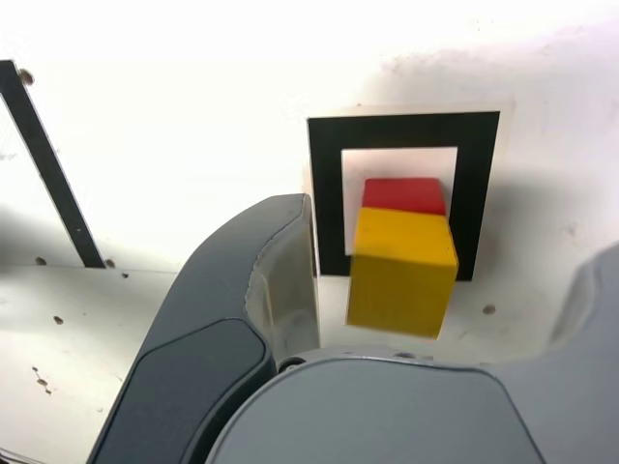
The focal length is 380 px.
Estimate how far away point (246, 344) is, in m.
0.070
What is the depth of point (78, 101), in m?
0.224
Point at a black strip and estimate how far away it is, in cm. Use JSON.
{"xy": [20, 106], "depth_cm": 23.4}
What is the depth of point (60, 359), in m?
0.372
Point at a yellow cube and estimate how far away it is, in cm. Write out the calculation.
Position in the image: (404, 261)
Edge pixels: (352, 265), (455, 279)
Apparent size = √((455 − 352)² + (279 − 265)²) = 104 px
True size ≈ 4.0 cm
Depth = focal length × true size ÷ apparent size = 380 × 4.0 ÷ 104 = 14.6 cm
